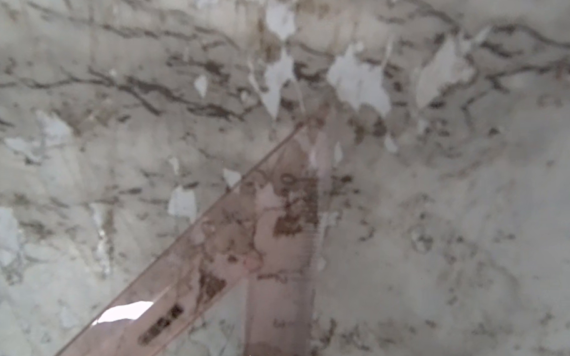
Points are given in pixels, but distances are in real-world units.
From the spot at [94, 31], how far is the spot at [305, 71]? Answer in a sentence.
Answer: The distance of the spot at [94, 31] from the spot at [305, 71] is about 3.8 centimetres.
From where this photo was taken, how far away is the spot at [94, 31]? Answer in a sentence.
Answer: Looking through the camera, the spot at [94, 31] is about 7.2 centimetres away.
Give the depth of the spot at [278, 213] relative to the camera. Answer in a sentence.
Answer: The camera sees the spot at [278, 213] at a depth of 8.4 centimetres.
